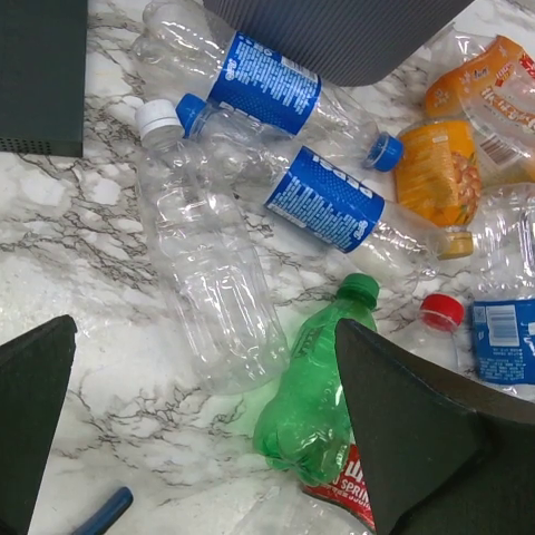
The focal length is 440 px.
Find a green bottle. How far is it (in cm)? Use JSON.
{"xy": [303, 429], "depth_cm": 26.8}
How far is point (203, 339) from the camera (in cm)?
32.2
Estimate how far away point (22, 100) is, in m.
0.302
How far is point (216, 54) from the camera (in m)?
0.323
